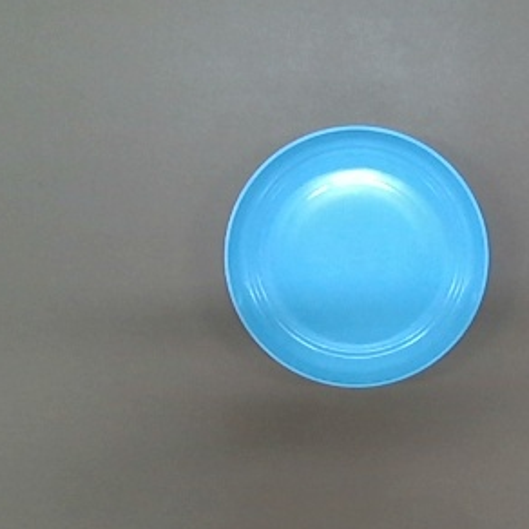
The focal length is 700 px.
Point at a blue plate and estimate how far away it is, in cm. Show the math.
Position in the image: (357, 236)
Edges: (225, 257), (488, 257)
Size in pixels = 488 - 225 = 263 px
Actual size ~ 19.8 cm
Depth = focal length * actual size / size in pixels = 700 * 19.8 / 263 = 52.7 cm
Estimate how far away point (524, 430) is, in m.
0.580
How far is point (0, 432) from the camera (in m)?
0.573
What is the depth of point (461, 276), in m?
0.542
